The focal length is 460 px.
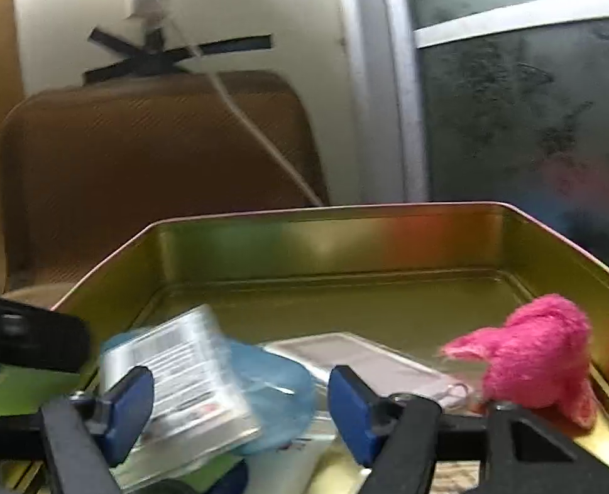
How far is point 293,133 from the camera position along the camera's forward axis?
527mm

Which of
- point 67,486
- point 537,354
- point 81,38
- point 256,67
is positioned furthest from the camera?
point 256,67

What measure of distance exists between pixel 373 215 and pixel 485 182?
168mm

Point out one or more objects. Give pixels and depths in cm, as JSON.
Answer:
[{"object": "pink fluffy toy", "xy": [533, 358], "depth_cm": 20.0}, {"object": "case", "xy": [188, 394], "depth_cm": 12.9}]

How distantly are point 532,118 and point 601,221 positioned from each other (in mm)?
112

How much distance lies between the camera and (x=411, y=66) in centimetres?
52.8

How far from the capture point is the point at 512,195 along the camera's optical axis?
42.9 centimetres

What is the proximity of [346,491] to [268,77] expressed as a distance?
467 millimetres

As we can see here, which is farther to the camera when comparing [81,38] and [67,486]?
[81,38]

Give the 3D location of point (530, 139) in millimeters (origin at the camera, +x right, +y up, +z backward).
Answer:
(210, 99, -388)

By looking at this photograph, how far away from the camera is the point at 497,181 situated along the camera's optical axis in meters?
0.445

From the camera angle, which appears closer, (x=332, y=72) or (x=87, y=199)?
(x=87, y=199)

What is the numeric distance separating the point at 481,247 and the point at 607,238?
11.2cm

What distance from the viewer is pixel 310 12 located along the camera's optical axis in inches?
21.87

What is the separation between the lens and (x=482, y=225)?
36.9 cm

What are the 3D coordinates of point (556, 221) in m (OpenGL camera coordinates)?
(0.228, 0.024, -0.378)

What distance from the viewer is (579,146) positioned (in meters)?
0.334

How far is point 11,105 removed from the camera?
1.487 feet
